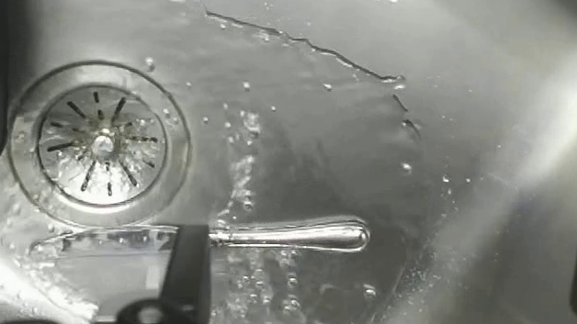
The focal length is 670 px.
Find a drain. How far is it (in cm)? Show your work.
Location: (100, 159)
Edge pixels: (92, 224), (106, 65)
Size in the image = sqrt((106 - 92)**2 + (224 - 65)**2) = 160 px
True size ~ 10.8 cm
Depth = focal length * true size / size in the image = 670 * 10.8 / 160 = 45.2 cm
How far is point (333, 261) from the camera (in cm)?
47.7
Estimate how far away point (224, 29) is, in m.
0.410
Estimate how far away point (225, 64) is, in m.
0.418
